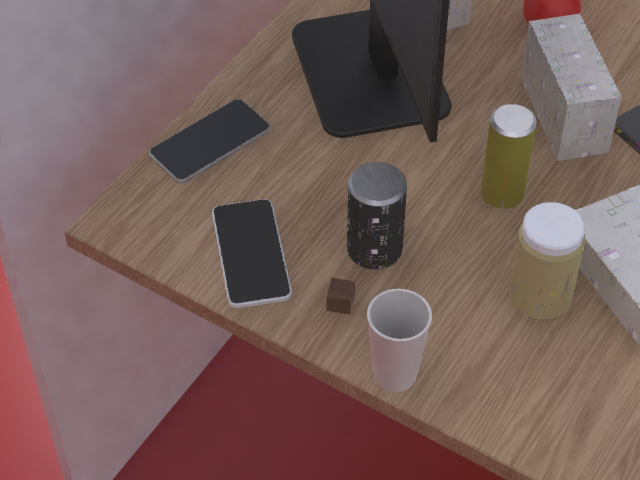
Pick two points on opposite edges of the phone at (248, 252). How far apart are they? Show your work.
Physical size ~ 7.3 cm
Edge pixels: (220, 258), (281, 247)
Size in pixels = sqrt((281 - 220)**2 + (258 - 247)**2) = 62 px
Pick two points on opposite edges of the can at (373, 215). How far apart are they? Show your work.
Physical size ~ 6.4 cm
Edge pixels: (347, 215), (404, 216)
Size in pixels = sqrt((404 - 347)**2 + (216 - 215)**2) = 57 px
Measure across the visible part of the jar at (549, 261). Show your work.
Physical size ~ 6.9 cm
Edge pixels: (515, 254), (578, 267)
Size in pixels = sqrt((578 - 515)**2 + (267 - 254)**2) = 64 px
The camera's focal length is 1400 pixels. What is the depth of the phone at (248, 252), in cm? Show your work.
Depth = focal length * physical size / size in pixels = 1400 * 7.3 / 62 = 164.8 cm
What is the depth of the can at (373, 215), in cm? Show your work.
Depth = focal length * physical size / size in pixels = 1400 * 6.4 / 57 = 157.2 cm
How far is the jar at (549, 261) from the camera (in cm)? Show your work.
Depth = focal length * physical size / size in pixels = 1400 * 6.9 / 64 = 150.9 cm
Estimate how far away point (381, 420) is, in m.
2.431
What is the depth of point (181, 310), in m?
2.308
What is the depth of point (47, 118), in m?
1.722
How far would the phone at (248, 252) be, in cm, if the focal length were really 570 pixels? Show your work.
Depth = focal length * physical size / size in pixels = 570 * 7.3 / 62 = 67.1 cm
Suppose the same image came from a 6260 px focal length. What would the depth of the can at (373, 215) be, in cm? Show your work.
Depth = focal length * physical size / size in pixels = 6260 * 6.4 / 57 = 702.9 cm
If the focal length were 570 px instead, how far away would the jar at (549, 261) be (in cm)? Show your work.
Depth = focal length * physical size / size in pixels = 570 * 6.9 / 64 = 61.5 cm
